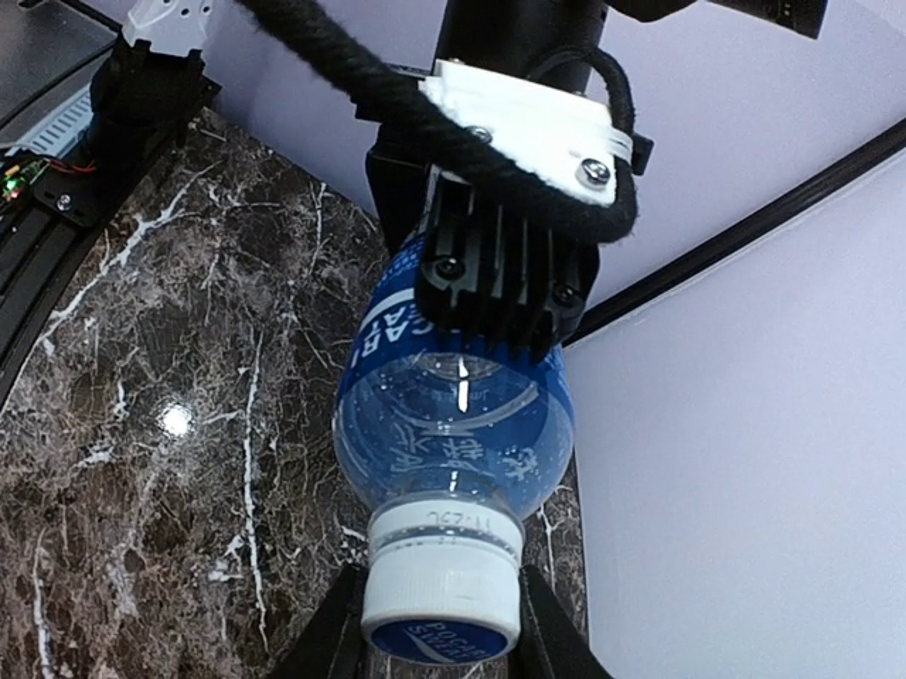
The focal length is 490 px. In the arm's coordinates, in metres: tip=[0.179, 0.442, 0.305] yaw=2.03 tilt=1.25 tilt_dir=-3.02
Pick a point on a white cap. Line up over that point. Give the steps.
White cap: pixel (442, 590)
Going straight down, the gripper lands at: (147, 602)
Error right in the image ≈ -0.017 m (measured in the arm's xy plane; from this camera angle, the point appears right of the landing spot)
Error up in the image ≈ -0.004 m
Image right, in the arm's axes = (cos(yaw), sin(yaw)) = (cos(2.03), sin(2.03)) = (-0.443, 0.896)
Image up, in the arm's axes = (-sin(yaw), cos(yaw)) = (-0.896, -0.443)
Move = error right · image right + error up · image up = -0.017 · (-0.443, 0.896) + (-0.004) · (-0.896, -0.443) = (0.011, -0.013) m
Goal = tip + move = (0.179, 0.442) + (0.011, -0.013) = (0.190, 0.429) m
Length of the move = √(0.011² + (-0.013)²) = 0.017 m
Lined up to begin with (within 0.02 m)? 0.017 < 0.02, so yes
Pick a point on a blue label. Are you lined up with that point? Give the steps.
Blue label: pixel (422, 642)
Going straight down, the gripper lands at: (147, 602)
Error right in the image ≈ -0.013 m (measured in the arm's xy plane; from this camera angle, the point appears right of the landing spot)
Error up in the image ≈ -0.013 m
Image right, in the arm's axes = (cos(yaw), sin(yaw)) = (cos(2.03), sin(2.03)) = (-0.443, 0.896)
Image up, in the arm's axes = (-sin(yaw), cos(yaw)) = (-0.896, -0.443)
Move = error right · image right + error up · image up = -0.013 · (-0.443, 0.896) + (-0.013) · (-0.896, -0.443) = (0.017, -0.006) m
Goal = tip + move = (0.179, 0.442) + (0.017, -0.006) = (0.196, 0.436) m
Length of the move = √(0.017² + (-0.006)²) = 0.018 m
Lined up (within 0.02 m)? 0.018 < 0.02, so yes
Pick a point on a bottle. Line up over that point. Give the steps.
Bottle: pixel (455, 430)
Going straight down, the gripper lands at: (147, 602)
Error right in the image ≈ -0.012 m (measured in the arm's xy plane; from this camera angle, the point appears right of the landing spot)
Error up in the image ≈ 0.027 m
Image right, in the arm's axes = (cos(yaw), sin(yaw)) = (cos(2.03), sin(2.03)) = (-0.443, 0.896)
Image up, in the arm's axes = (-sin(yaw), cos(yaw)) = (-0.896, -0.443)
Move = error right · image right + error up · image up = -0.012 · (-0.443, 0.896) + 0.027 · (-0.896, -0.443) = (-0.019, -0.023) m
Goal = tip + move = (0.179, 0.442) + (-0.019, -0.023) = (0.160, 0.419) m
Length of the move = √((-0.019)² + (-0.023)²) = 0.030 m
Lined up to begin with (within 0.02 m)? 0.030 ≥ 0.02, so no
